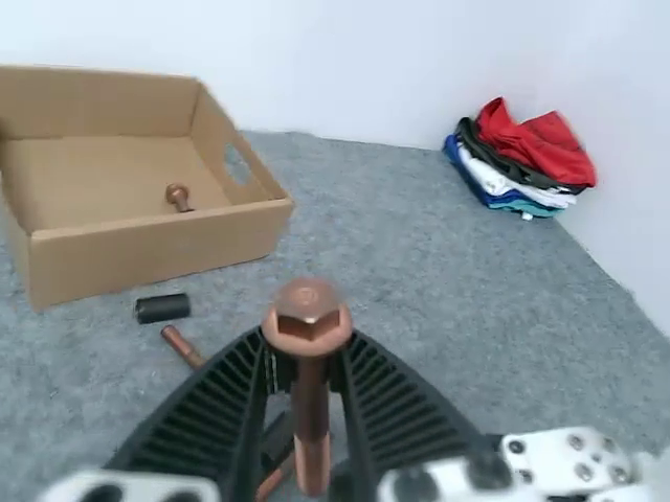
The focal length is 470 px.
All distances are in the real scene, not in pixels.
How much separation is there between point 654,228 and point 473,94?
31.1 centimetres

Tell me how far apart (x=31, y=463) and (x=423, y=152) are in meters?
0.635

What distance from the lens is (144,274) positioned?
34.8 cm

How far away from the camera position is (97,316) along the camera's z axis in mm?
327

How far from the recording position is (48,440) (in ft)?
0.862

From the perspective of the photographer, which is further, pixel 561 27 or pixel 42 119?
pixel 561 27

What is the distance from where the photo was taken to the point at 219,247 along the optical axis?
1.229ft

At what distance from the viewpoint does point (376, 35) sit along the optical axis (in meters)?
0.565

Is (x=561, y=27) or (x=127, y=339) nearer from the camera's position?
(x=127, y=339)

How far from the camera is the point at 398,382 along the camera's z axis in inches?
4.02

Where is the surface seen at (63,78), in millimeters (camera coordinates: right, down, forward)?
(-225, -145, 396)

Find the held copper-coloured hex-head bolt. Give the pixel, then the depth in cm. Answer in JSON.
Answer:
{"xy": [307, 324], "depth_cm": 11.4}

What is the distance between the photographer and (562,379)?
48.3cm

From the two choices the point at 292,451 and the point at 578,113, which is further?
the point at 578,113

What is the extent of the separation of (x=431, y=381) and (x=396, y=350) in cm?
3.9

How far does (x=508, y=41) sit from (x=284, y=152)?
1.183ft

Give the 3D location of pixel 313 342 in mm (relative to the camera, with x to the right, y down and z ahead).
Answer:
(-5, 22, 116)

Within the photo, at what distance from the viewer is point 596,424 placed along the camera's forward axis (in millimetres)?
455
